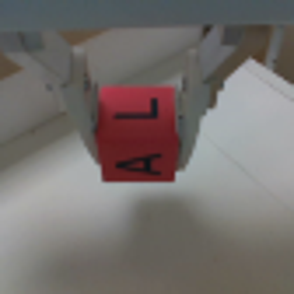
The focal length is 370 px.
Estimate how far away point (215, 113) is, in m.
0.284
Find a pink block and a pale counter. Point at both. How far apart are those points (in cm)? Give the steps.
Pink block: at (138, 134), depth: about 17.0 cm
Pale counter: at (148, 236), depth: about 22.4 cm
Difference in the image plane: about 6.0 cm
Depth difference = 22.4 - 17.0 = 5.4 cm
Total distance = sqrt(difference in the image plane^2 + depth difference^2) = sqrt(6.0^2 + 5.4^2) = 8.1 cm
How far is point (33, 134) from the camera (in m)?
0.285
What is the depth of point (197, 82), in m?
0.144
